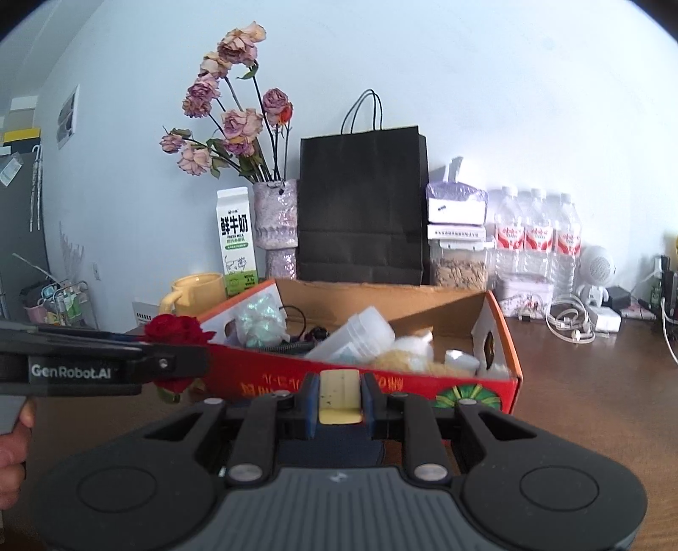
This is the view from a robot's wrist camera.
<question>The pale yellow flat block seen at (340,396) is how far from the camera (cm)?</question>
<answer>~12.8cm</answer>
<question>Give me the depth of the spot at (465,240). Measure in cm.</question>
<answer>~48.4cm</answer>
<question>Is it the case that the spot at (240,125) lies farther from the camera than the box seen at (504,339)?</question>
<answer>Yep</answer>
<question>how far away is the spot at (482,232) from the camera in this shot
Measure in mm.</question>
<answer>~455mm</answer>
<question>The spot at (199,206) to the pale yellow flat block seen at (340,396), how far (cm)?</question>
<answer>~92.0cm</answer>
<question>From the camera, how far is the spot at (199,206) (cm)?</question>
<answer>~86.6cm</answer>
